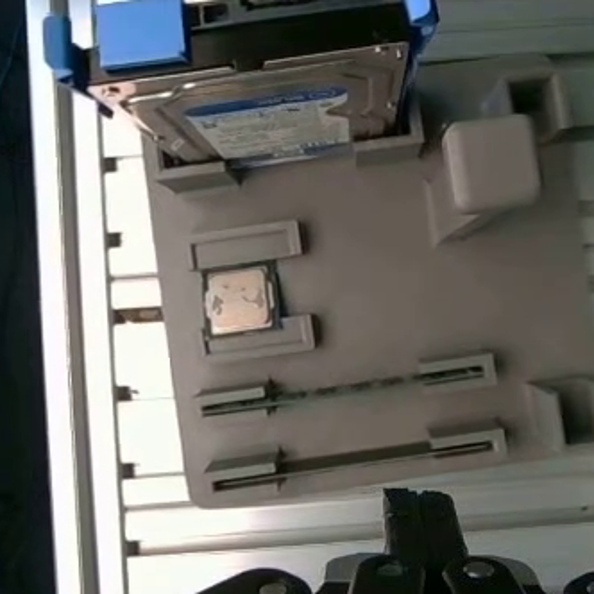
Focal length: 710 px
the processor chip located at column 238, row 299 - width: 0.035 m
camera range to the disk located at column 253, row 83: 0.231 m
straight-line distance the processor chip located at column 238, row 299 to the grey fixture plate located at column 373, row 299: 0.067 m
